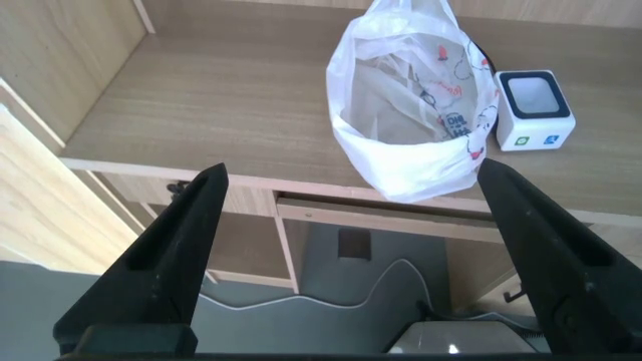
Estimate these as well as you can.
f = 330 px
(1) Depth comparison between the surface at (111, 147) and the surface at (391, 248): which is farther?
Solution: the surface at (391, 248)
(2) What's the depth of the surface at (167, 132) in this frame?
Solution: 20.1 in
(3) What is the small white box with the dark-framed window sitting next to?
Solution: It is next to a white plastic bag on the wooden desk.
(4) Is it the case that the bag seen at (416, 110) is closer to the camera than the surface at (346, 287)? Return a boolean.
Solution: true
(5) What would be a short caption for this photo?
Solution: Gripper reaching toward a wooden desk
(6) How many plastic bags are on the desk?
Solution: There is one plastic bag on the desk.
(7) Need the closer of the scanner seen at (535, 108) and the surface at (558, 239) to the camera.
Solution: the surface at (558, 239)
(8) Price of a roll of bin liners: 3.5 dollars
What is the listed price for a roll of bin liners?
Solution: 3.5 dollars
